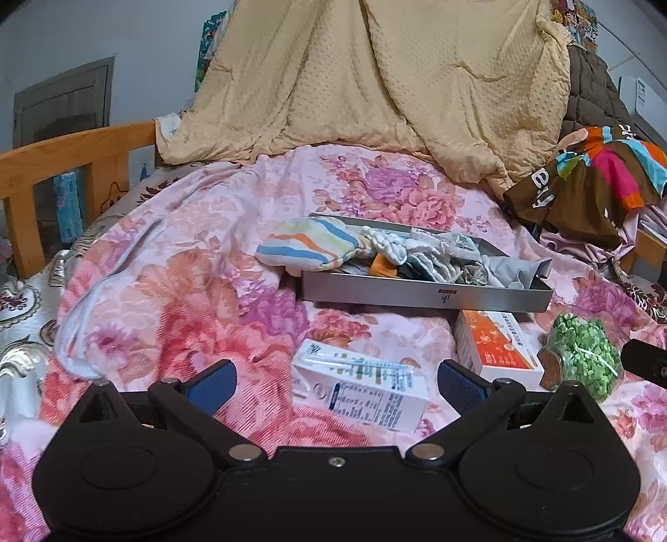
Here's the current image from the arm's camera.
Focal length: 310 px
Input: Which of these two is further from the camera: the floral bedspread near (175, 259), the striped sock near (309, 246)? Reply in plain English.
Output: The striped sock, I'd say.
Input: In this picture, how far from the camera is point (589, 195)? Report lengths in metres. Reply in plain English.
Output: I'd estimate 0.51 metres.
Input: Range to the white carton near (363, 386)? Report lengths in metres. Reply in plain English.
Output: It's 0.23 metres away.
